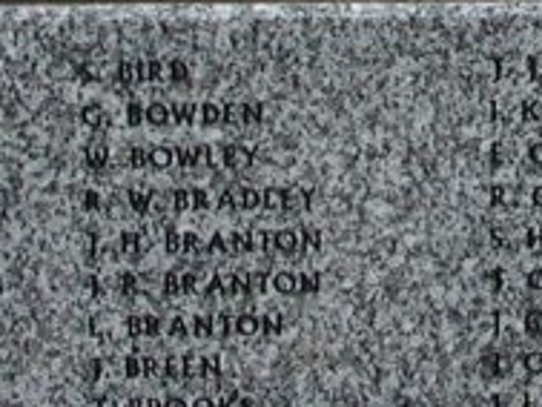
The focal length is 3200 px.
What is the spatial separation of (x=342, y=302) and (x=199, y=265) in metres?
0.21

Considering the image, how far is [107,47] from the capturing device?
442 centimetres

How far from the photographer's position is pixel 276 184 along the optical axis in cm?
449

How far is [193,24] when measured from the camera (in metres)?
4.41

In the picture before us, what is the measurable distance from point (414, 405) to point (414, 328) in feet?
0.39

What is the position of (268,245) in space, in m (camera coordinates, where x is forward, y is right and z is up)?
(4.53, 0.00, -0.06)

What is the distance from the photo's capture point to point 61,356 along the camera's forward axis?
181 inches

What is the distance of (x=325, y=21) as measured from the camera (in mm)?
4398

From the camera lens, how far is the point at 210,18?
441cm

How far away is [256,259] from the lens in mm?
4538

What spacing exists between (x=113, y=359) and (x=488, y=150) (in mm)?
621

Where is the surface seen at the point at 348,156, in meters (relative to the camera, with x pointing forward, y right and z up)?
(4.47, 0.11, 0.07)

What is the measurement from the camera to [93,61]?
4427 mm

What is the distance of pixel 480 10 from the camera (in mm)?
4393

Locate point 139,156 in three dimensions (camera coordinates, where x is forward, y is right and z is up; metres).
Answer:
(4.48, -0.18, 0.07)
